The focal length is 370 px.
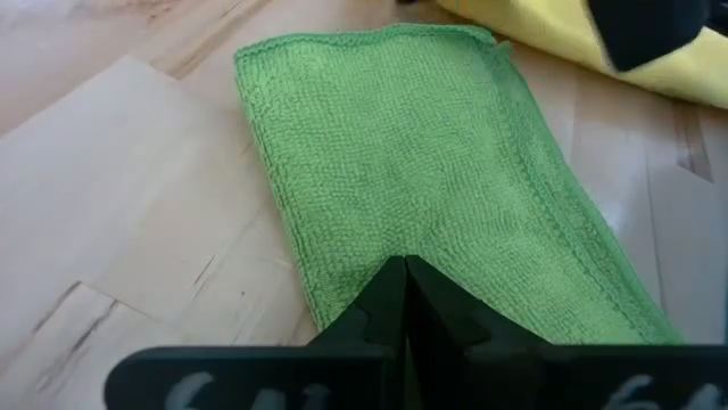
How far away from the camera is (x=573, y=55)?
185 millimetres

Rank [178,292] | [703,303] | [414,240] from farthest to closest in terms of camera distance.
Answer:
[703,303] → [414,240] → [178,292]

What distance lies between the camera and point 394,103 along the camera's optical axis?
133 millimetres

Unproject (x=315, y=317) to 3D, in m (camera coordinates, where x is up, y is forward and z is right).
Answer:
(-0.029, 0.098, -0.014)

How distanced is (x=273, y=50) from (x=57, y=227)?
80mm

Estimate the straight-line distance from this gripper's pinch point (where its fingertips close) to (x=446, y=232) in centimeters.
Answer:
2.0

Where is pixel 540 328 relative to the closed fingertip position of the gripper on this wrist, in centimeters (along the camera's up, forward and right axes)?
(-1.7, 0.1, 4.2)

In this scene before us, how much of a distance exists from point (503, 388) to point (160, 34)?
0.489ft

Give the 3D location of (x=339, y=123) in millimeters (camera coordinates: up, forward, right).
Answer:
(28, 122, -9)

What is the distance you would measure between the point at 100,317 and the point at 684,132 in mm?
259

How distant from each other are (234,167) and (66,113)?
1.96 inches

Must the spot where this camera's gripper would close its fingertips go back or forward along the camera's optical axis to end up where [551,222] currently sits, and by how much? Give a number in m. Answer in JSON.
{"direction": "forward", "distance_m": 0.020}

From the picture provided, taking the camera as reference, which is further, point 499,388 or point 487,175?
point 487,175

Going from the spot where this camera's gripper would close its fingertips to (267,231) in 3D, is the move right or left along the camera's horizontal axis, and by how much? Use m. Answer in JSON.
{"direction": "left", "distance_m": 0.039}

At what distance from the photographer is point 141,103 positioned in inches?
4.50

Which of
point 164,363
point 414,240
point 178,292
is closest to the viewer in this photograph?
point 164,363

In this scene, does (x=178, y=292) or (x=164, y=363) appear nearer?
(x=164, y=363)

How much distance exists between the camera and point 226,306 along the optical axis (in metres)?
0.095

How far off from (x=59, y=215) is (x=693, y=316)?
0.666 feet

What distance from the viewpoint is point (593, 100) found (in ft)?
0.596

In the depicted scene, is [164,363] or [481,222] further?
[481,222]

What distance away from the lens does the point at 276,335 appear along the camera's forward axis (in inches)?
3.73

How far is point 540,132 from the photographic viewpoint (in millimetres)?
148

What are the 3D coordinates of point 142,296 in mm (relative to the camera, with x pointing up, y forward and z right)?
(-22, 90, -55)

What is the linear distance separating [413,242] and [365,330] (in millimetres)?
54

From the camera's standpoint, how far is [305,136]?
11.6 cm

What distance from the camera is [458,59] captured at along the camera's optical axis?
0.491 ft
